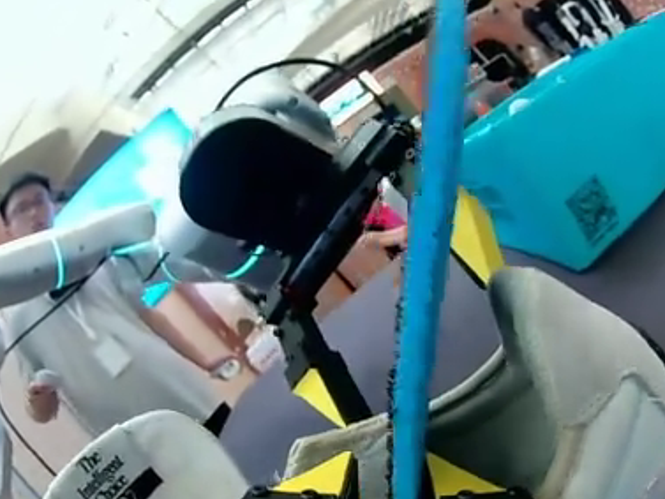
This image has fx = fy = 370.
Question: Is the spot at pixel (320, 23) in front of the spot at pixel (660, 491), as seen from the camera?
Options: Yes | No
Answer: No

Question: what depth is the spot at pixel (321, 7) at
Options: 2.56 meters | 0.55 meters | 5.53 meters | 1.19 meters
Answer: 5.53 meters

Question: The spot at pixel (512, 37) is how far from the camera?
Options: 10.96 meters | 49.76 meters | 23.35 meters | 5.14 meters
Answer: 5.14 meters

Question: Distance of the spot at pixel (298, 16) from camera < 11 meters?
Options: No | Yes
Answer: Yes

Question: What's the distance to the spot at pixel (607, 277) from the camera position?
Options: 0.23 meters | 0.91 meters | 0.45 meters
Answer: 0.23 meters

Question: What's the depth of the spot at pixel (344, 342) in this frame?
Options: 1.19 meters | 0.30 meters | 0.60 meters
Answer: 0.60 meters

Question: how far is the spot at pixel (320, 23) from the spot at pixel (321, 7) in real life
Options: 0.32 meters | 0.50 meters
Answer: 0.32 meters

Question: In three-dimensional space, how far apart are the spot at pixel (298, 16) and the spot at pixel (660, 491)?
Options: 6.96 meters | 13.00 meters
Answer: 6.96 meters

